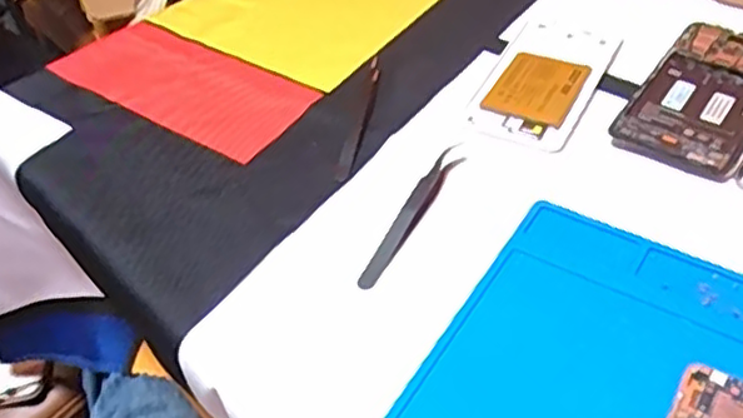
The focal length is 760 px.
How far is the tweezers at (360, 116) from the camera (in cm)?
51.8
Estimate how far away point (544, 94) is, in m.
0.523
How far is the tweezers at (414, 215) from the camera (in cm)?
44.5
